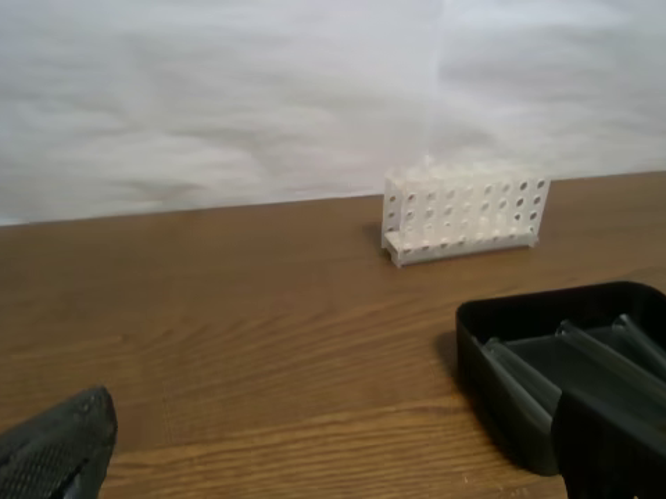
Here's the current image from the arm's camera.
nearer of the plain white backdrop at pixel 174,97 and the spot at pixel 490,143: the plain white backdrop at pixel 174,97
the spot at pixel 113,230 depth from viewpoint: 56cm
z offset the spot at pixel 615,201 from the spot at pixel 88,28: 16cm
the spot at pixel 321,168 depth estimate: 63cm
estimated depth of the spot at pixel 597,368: 35cm
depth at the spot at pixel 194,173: 59cm
